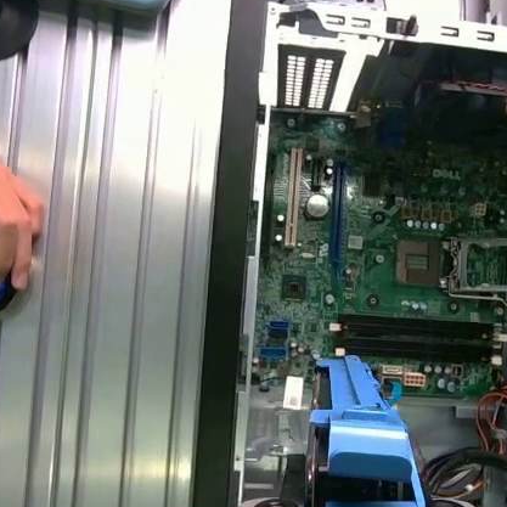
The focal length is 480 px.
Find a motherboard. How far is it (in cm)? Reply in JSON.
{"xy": [395, 272], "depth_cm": 43.1}
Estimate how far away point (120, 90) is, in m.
0.432
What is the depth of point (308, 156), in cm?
42.0
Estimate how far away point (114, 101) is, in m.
0.432
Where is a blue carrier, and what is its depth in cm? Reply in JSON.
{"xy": [360, 441], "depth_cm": 10.5}
